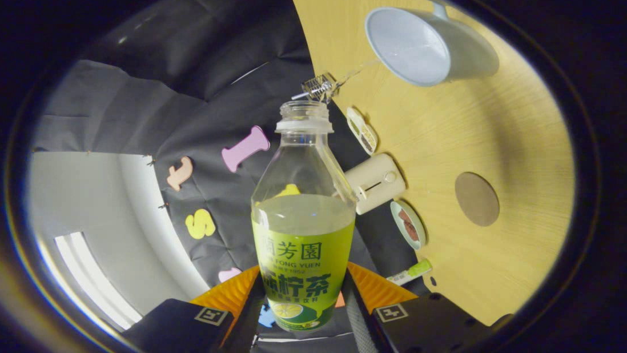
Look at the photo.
* **estimated depth of the cream toaster @ (374,181) (centimetres):** 45
* **distance between the uncapped bottle @ (303,217) and the light wooden table @ (447,144) (centimetres):** 30
* **estimated 3D distance, the green-capped marker @ (410,273) to point (366,182) (centimetres):** 40
* **estimated 3D distance, point (176,151) to point (337,259) (centimetres):** 132
* **measured depth of the green-capped marker @ (410,273) (centimetres):** 47
* **the light wooden table @ (447,144) depth beyond the uncapped bottle @ (303,217) (centimetres):** 16
* **depth of point (366,182) (centimetres):** 45
